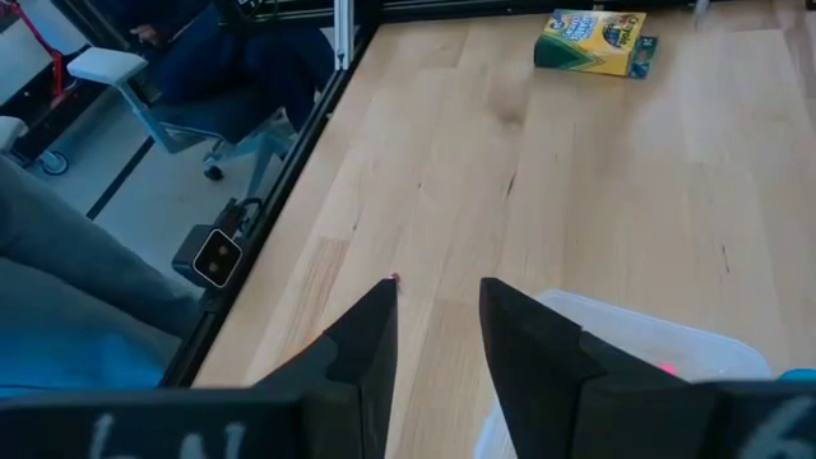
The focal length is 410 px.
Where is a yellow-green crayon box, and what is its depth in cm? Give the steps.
Pixel: (590, 42)
Edge pixels: (541, 34), (655, 47)
Apparent span = √((655 - 541)² + (47 - 34)²) = 115 px
Real span ≈ 12.2 cm
Depth = focal length · real span / apparent span = 410 · 12.2 / 115 = 43.5 cm
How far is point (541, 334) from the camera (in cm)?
7.4
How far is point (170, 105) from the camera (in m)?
1.188
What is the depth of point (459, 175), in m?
0.405
